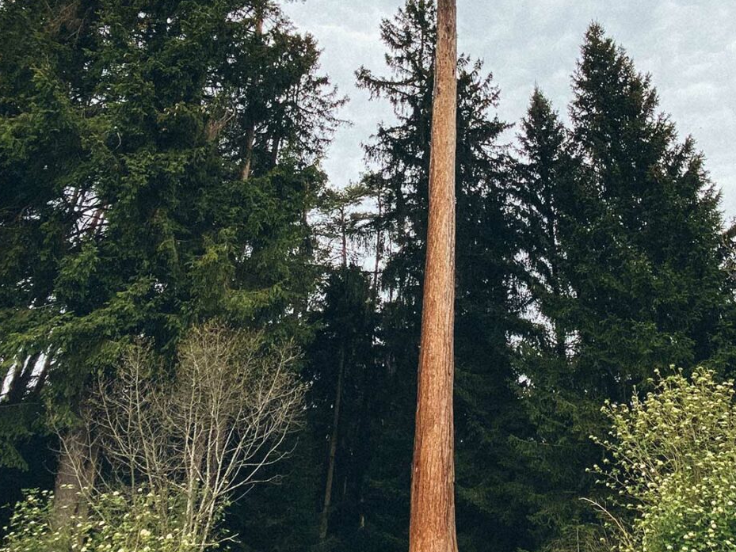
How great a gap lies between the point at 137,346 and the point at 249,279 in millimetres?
2446

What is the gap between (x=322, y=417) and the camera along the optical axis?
56.7 ft

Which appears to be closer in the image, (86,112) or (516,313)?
(86,112)

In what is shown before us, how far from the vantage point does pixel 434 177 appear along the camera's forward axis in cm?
1047

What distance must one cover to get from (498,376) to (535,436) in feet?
5.71

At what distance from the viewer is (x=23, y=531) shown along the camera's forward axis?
807cm

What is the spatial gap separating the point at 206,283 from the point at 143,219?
1.86 metres

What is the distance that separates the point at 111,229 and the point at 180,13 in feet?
15.4

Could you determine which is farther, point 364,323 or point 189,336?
point 364,323

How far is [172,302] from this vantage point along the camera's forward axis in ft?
34.2

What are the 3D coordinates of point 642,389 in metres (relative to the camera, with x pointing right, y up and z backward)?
(5.26, -2.13, -10.53)

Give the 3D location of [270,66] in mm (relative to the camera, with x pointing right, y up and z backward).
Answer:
(-2271, 5050, -13399)

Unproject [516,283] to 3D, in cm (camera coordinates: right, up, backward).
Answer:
(396, -17, -1463)

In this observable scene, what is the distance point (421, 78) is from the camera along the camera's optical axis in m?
15.4

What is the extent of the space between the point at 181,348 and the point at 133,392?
90 centimetres

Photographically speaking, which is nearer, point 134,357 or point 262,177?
point 134,357

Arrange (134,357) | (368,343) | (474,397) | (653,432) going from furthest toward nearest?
1. (368,343)
2. (474,397)
3. (134,357)
4. (653,432)

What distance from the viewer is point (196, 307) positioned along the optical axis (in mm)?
10255

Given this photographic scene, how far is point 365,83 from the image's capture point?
15.5 m

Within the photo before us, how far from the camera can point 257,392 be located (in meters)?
9.84

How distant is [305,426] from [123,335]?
188 inches

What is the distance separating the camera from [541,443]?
11.6 meters

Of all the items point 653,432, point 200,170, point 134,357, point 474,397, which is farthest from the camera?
point 474,397
